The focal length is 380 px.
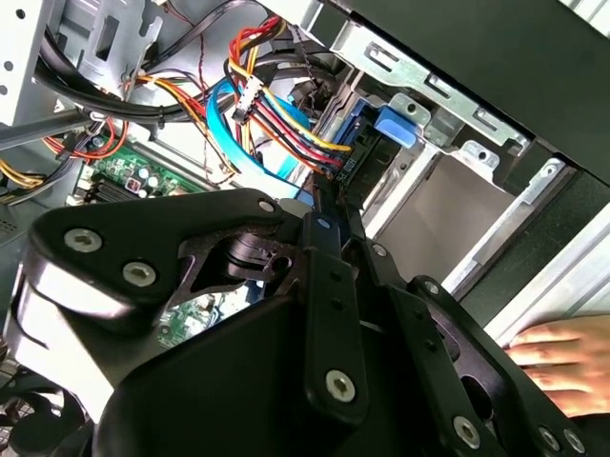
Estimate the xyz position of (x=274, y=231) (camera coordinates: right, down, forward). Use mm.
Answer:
(-9, 2, 113)

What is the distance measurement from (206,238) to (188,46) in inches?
9.72

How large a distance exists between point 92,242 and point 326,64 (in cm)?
21.1

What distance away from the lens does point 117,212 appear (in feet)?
0.26

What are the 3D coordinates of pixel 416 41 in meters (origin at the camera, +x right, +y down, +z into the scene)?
(0.038, -0.063, 0.128)

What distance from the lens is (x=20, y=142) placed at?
8.40 inches

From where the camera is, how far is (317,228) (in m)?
0.12

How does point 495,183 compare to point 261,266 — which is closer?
point 261,266

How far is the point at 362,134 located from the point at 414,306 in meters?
0.09

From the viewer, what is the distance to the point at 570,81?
5.13 inches

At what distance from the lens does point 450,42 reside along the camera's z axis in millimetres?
128

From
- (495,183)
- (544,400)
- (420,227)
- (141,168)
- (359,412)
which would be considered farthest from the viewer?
(141,168)

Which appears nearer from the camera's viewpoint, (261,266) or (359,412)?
(359,412)

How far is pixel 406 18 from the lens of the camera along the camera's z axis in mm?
125

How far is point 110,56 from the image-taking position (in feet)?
0.79

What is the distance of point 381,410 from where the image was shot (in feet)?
0.23

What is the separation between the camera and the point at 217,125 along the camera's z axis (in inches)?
6.22

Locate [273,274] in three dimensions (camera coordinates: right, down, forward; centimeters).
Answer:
(-0.9, 1.5, 11.5)

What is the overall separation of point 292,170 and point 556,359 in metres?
0.32

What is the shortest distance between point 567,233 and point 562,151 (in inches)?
1.37

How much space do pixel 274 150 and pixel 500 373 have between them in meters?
0.25

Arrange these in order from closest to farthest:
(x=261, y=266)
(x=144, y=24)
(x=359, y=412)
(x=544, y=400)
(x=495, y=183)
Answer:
(x=359, y=412) → (x=544, y=400) → (x=261, y=266) → (x=495, y=183) → (x=144, y=24)

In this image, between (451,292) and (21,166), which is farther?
(21,166)
